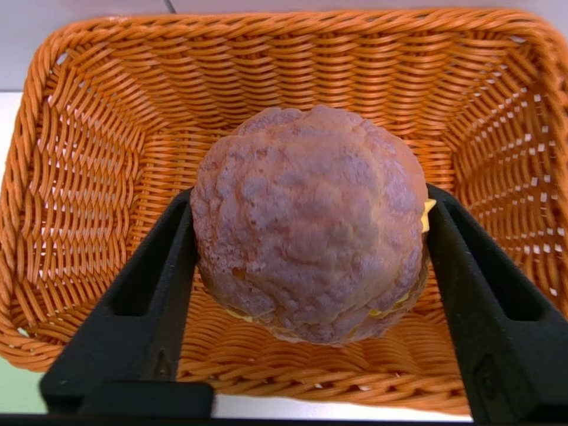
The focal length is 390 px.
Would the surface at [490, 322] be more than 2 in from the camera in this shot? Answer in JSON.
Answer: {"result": true}
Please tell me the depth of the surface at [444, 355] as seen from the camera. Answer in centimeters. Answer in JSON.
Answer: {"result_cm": 19.4}
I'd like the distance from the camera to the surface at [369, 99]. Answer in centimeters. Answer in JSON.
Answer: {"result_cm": 24.3}
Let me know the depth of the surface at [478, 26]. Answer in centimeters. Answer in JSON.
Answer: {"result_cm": 19.2}
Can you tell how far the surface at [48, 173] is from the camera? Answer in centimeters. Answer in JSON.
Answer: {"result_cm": 22.3}
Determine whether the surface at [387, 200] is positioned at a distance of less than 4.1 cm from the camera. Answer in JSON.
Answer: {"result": false}
